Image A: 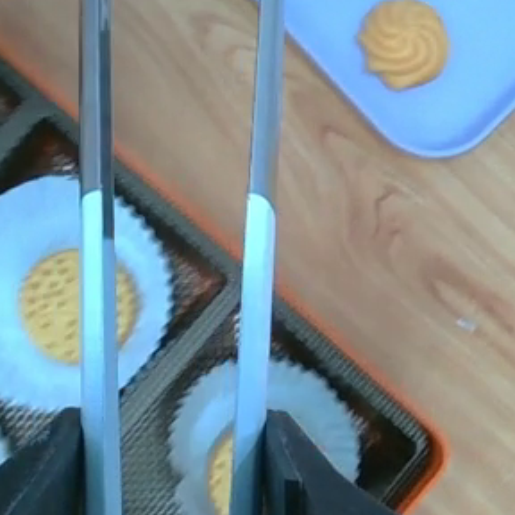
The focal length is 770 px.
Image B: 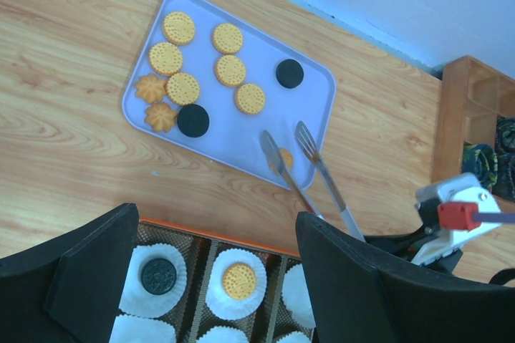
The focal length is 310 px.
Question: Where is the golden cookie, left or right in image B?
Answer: left

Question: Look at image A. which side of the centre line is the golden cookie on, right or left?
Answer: right

